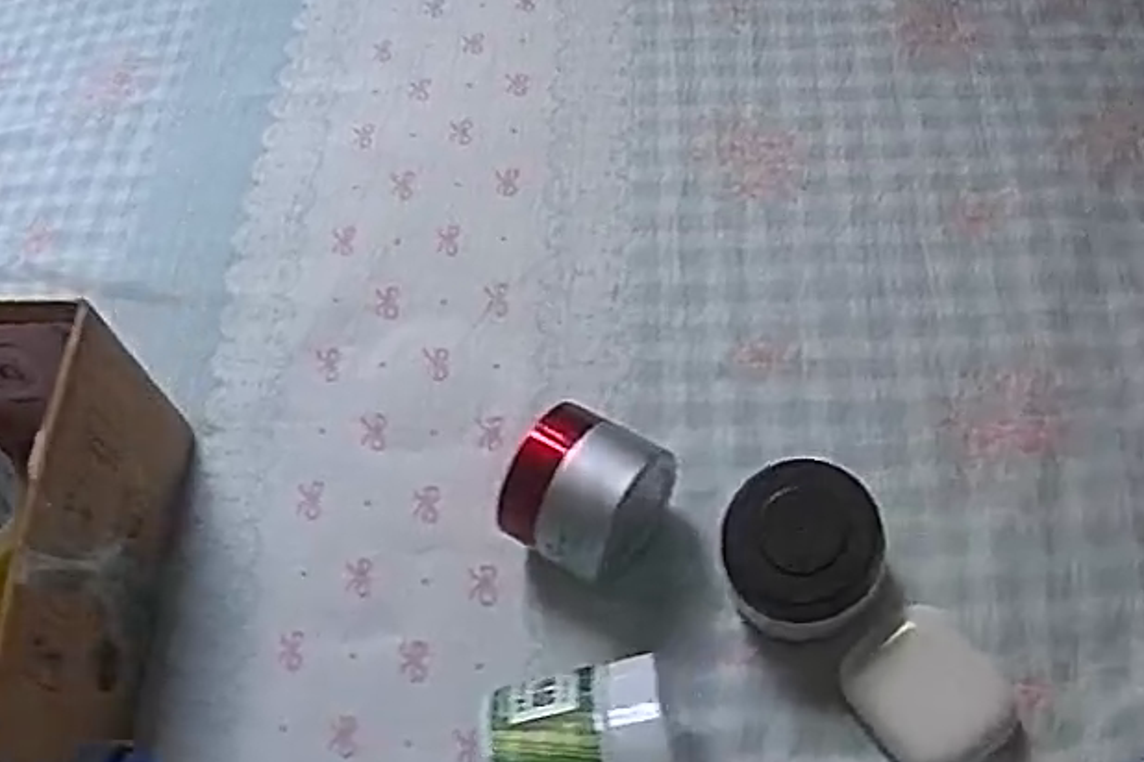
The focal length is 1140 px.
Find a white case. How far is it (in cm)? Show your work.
Pixel: (928, 696)
Edges: (876, 742), (990, 653)
Span in the image = √((990 − 876)² + (742 − 653)²) = 145 px
True span ≈ 4.6 cm
Depth = focal length × true span ÷ span in the image = 1140 × 4.6 ÷ 145 = 36.2 cm
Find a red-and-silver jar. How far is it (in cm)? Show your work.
Pixel: (591, 491)
Edges: (550, 567), (620, 426)
Span in the image = √((620 − 550)² + (567 − 426)²) = 157 px
True span ≈ 5.2 cm
Depth = focal length × true span ÷ span in the image = 1140 × 5.2 ÷ 157 = 37.8 cm
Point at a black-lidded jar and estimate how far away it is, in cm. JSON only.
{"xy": [802, 552], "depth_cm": 35.0}
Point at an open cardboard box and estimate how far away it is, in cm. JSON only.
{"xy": [110, 467], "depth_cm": 37.5}
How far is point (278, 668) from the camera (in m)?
0.395
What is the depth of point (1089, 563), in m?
0.372
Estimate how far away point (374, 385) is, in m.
0.444
